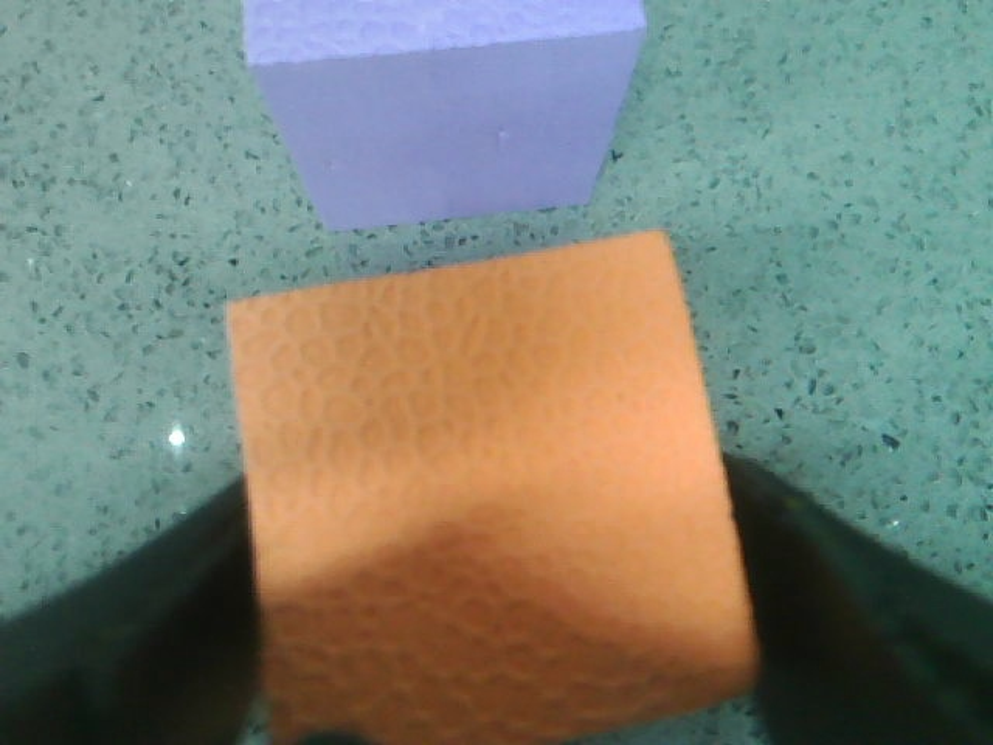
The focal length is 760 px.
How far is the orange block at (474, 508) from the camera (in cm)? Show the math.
Actual span ≈ 5.6 cm
Endpoints: (256, 544), (721, 468)
Span in pixels = √((721 - 256)² + (544 - 468)²) = 471 px
Depth = focal length × actual span / span in pixels = 760 × 5.6 / 471 = 9.0 cm
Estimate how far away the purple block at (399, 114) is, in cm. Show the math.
Actual span ≈ 5.8 cm
Endpoints: (273, 114), (615, 114)
Span in pixels = 615 - 273 = 342 px
Depth = focal length × actual span / span in pixels = 760 × 5.8 / 342 = 12.9 cm
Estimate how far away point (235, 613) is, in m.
0.088
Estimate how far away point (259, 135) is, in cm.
17.4
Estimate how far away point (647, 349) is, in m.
0.097
